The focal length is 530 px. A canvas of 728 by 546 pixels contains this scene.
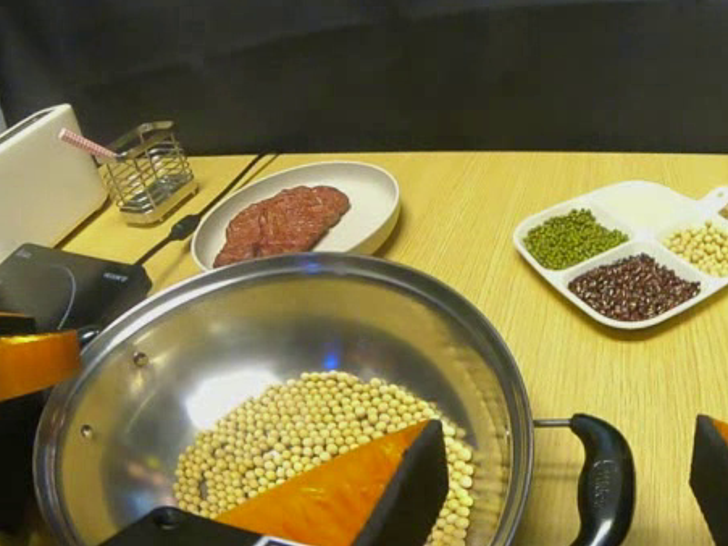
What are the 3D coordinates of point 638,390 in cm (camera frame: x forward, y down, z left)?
(26.2, 8.1, -15.0)

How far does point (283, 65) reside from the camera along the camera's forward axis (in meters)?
0.636

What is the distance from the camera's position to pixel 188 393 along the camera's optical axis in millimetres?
323

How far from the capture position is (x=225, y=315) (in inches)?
13.53

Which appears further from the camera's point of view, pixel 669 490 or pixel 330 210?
pixel 330 210

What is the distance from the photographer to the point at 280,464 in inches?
10.91

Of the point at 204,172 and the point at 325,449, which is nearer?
the point at 325,449

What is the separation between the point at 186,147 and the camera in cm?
80.7

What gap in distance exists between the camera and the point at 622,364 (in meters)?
0.282

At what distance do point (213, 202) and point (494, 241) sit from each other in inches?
13.69

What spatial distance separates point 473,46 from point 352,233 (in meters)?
0.270

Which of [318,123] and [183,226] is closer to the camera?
[183,226]

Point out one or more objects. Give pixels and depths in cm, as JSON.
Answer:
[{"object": "steel pot", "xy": [244, 354], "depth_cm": 33.9}]

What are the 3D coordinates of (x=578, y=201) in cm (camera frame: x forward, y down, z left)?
(41.1, -6.9, -18.2)

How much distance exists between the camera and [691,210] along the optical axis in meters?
0.353

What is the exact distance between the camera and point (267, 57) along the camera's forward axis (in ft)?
2.093

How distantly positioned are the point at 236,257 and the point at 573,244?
297 millimetres

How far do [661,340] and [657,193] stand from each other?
181 mm
